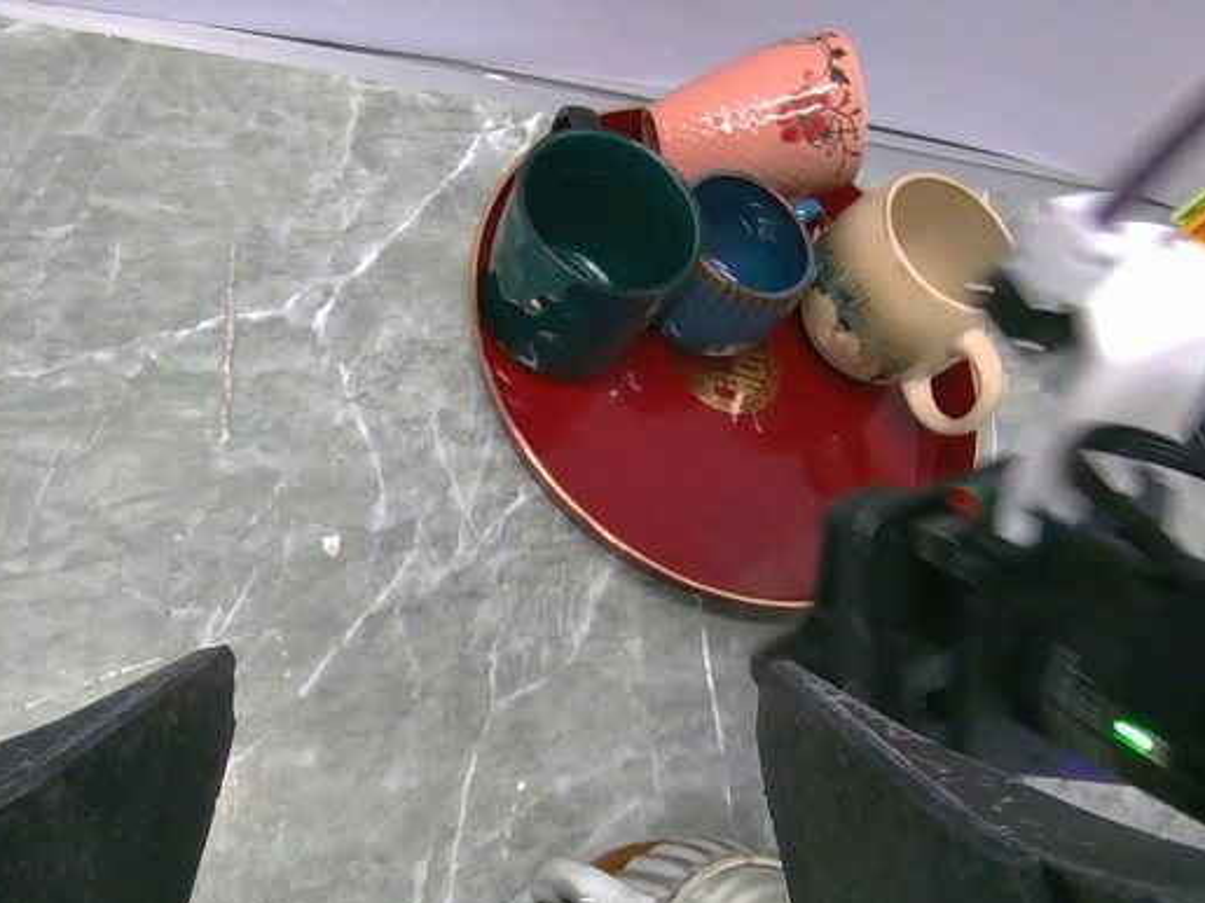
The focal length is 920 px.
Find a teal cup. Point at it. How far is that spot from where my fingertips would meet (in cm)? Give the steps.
Where the fingertips would meet: pixel (493, 676), depth ≈ 14.9 cm
Teal cup: pixel (597, 228), depth ≈ 45.5 cm
Forward = object depth − fingertip depth = 45.5 − 14.9 = 30.6 cm
Right of the fingertips ≈ 4.0 cm
Down from the fingertips ≈ -18.7 cm
Straight-line distance = √(forward² + right² + down²) = √(30.6² + 4.0² + (-18.7)²) = 36.1 cm
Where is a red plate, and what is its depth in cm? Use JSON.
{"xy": [703, 469], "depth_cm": 47.7}
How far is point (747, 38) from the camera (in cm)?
54.8
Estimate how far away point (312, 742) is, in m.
0.378
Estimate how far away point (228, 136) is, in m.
0.458
